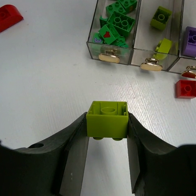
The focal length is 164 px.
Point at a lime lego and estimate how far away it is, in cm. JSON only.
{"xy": [107, 119], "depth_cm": 12.4}
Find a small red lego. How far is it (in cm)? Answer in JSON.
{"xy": [186, 88], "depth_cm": 31.4}
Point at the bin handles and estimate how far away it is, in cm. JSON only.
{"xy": [150, 65], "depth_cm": 29.1}
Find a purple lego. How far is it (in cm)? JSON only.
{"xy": [194, 40], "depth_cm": 33.4}
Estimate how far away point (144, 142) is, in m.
0.08
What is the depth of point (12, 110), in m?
0.31
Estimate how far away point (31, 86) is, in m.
0.33
